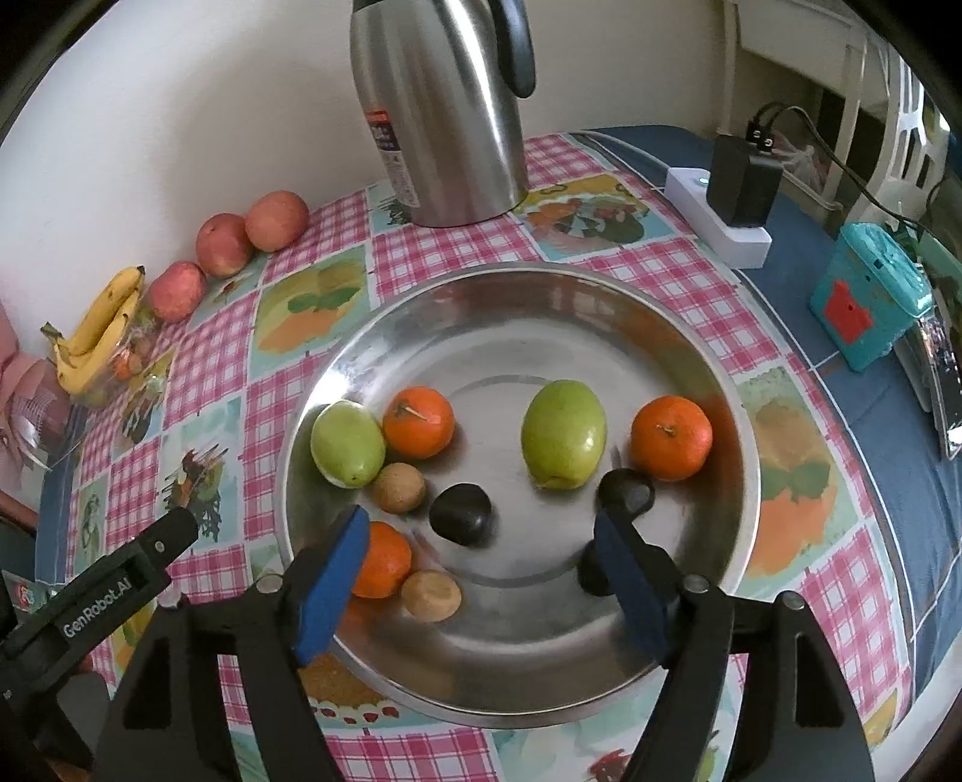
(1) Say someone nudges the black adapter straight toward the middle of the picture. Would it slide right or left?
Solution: Left
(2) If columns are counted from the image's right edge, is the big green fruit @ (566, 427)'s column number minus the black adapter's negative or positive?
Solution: Positive
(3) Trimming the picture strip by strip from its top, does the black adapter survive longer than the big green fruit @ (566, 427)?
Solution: No
